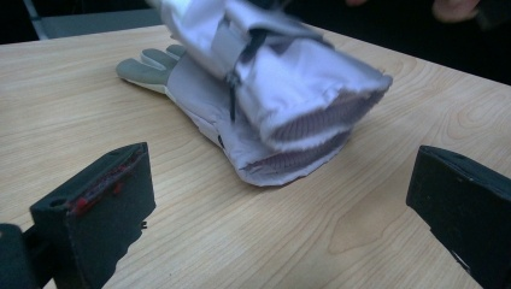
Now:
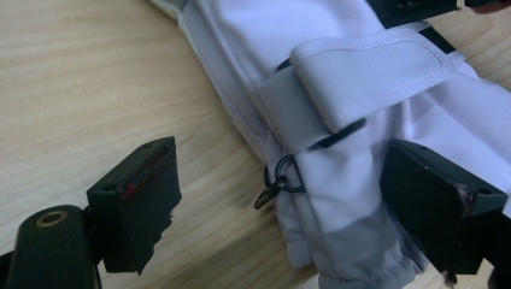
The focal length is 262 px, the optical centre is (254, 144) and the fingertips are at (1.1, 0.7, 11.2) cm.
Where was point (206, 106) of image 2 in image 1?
[183, 131]
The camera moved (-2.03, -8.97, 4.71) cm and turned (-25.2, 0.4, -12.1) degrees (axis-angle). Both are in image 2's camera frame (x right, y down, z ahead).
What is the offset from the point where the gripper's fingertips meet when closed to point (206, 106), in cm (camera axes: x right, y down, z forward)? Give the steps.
In image 1: (183, 131)
Lens distortion: small
Without the rotation = (183, 131) rotated by (25.2, -0.4, 12.1) degrees = (189, -13)
Disparity in y = -13 - 106 = -119 px
Pixels from centre = -13 - 144 = -157 px
Depth = (focal length * move down - pixels from centre * move ahead) / disparity = (262 * (-8.97) - (-157) * 4.71) / (-119) = (-2350.14 - (-739.47)) / (-119) = -1610.67 / (-119) = 13.5 cm
Right of the camera = (x - centre x) * depth / focal length = (206 - 254) * 13.5 / 262 = -2.5 cm
Down from the camera = (y - centre y) * depth / focal length = (106 - 144) * 13.5 / 262 = -2.0 cm
From the fingertips = (right, down, depth) - fingertips = (-2.5, -2.0, 13.5) - (1.1, 0.7, 11.2) = (-3.6, -2.7, 2.3) cm
Is that point where the fingertips would close? no
